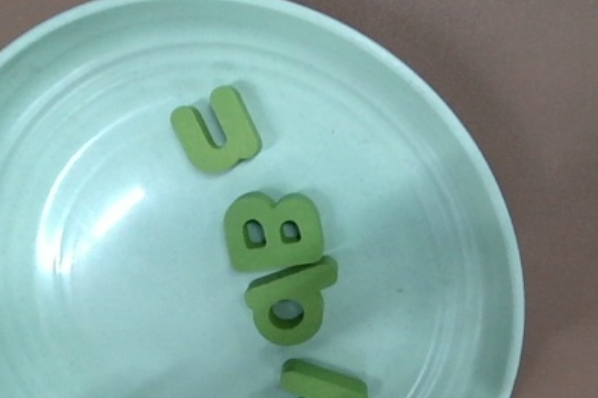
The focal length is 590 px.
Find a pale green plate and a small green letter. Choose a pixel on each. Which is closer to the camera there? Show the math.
Pale green plate: at (77, 292), depth ≈ 21.2 cm
Small green letter: at (215, 158), depth ≈ 18.6 cm
Depths: 18.6 < 21.2
Closer to the camera: small green letter
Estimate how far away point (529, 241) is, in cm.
19.5
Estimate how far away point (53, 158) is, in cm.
19.8
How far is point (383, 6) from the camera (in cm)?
18.2
